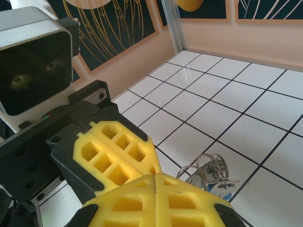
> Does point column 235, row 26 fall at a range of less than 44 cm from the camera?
nope
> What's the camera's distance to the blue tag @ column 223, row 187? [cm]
roughly 33.7 cm
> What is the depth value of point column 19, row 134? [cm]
roughly 11.5 cm
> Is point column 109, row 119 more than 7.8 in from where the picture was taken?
nope
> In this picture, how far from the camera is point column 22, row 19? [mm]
roughly 84 mm
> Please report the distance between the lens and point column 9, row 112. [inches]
roughly 3.7 in
